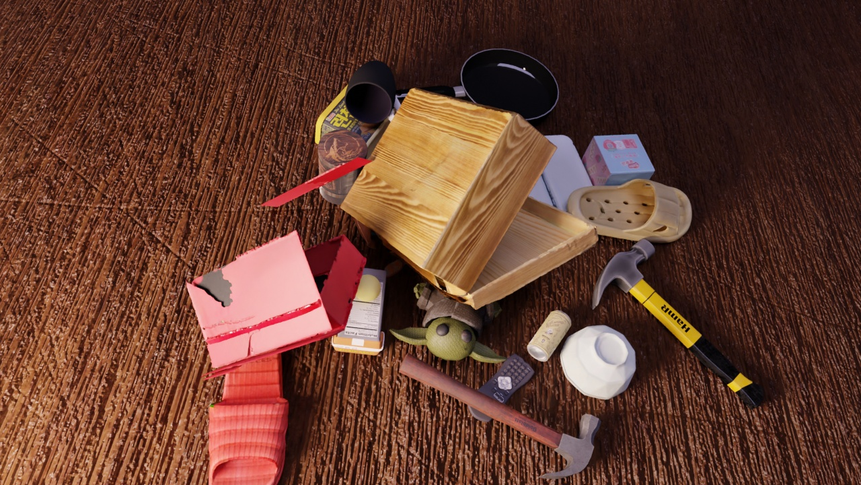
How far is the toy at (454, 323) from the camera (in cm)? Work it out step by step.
Opposite edges: (390, 329), (503, 361)
Actual span ≈ 18.1 cm
Span in the image = √((503 - 390)² + (361 - 329)²) = 117 px
Focal length ≈ 620 px
Distance = focal length · actual span / span in the image = 620 · 18.1 / 117 = 95.9 cm
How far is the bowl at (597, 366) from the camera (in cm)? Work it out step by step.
Opposite edges: (560, 362), (635, 362)
Actual span ≈ 11.7 cm
Span in the image = 635 - 560 = 75 px
Distance = focal length · actual span / span in the image = 620 · 11.7 / 75 = 96.7 cm
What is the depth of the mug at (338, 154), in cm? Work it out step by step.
Opposite edges: (350, 130), (322, 196)
Actual span ≈ 12.3 cm
Span in the image = √((350 - 322)² + (196 - 130)²) = 72 px
Distance = focal length · actual span / span in the image = 620 · 12.3 / 72 = 105.9 cm
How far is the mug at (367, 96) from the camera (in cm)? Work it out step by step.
Opposite edges: (371, 60), (371, 124)
Actual span ≈ 11.2 cm
Span in the image = 124 - 60 = 64 px
Distance = focal length · actual span / span in the image = 620 · 11.2 / 64 = 108.5 cm
